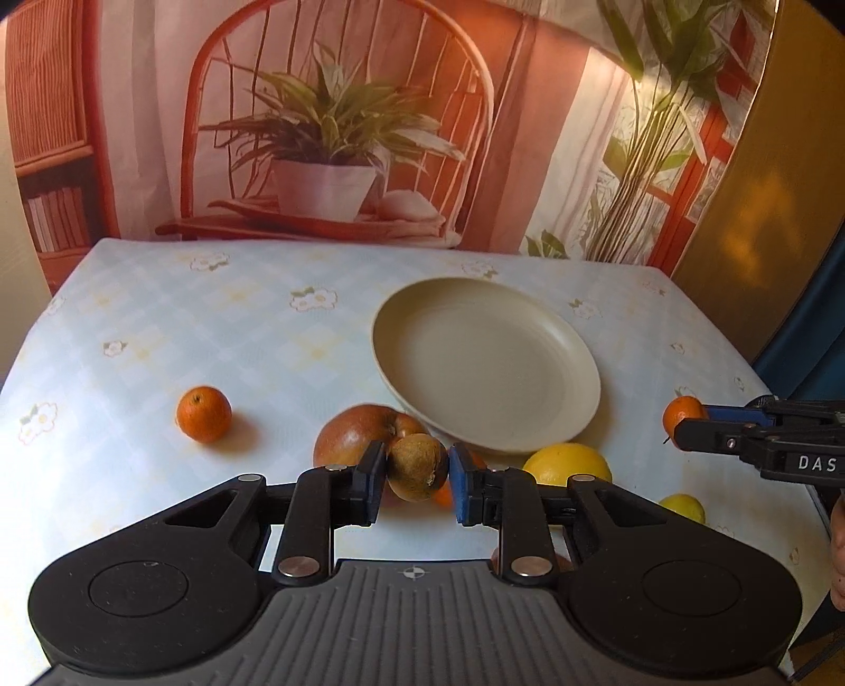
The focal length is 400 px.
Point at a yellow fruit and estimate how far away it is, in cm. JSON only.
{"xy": [682, 503], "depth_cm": 22.0}
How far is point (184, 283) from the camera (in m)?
0.35
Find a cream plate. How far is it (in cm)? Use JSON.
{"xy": [473, 355], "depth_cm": 34.2}
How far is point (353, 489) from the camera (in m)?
0.10
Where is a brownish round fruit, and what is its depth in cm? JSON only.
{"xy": [418, 460], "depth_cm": 14.1}
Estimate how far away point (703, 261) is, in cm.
65.3
